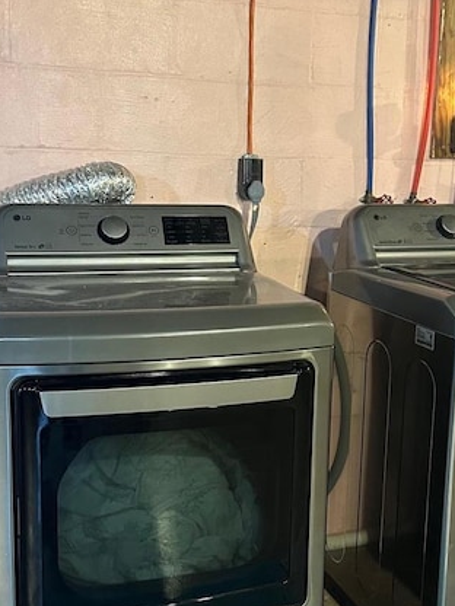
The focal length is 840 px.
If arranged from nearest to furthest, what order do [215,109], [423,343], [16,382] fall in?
[16,382] < [423,343] < [215,109]

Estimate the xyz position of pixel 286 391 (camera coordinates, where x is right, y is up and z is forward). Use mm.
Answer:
(107, -159, 1505)

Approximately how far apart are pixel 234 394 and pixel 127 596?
415 mm

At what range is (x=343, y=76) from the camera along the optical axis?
223 cm

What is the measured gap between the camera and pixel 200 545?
1.55 metres

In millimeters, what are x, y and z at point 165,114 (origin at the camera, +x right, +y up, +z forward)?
(-151, 466, 2094)

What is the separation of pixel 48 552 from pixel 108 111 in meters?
1.07

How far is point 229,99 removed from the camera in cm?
214

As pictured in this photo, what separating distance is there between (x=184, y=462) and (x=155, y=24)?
3.62ft

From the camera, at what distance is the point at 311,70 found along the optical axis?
2.20 metres

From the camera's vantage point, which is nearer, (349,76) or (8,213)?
(8,213)

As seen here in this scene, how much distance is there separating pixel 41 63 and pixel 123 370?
3.02ft

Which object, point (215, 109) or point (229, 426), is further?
point (215, 109)

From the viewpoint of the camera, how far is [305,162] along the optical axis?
87.8 inches

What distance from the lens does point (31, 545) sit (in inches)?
56.4

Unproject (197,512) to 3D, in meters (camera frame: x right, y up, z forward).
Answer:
(-0.05, -0.39, 1.55)

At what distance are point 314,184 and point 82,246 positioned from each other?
0.73 m

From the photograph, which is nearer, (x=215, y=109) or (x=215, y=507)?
(x=215, y=507)

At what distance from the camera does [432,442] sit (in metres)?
1.68

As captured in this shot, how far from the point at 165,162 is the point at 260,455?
872 mm

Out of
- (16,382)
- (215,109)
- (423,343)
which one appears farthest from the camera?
(215,109)

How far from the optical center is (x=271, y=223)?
223 centimetres

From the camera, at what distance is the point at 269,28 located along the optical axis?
7.05ft
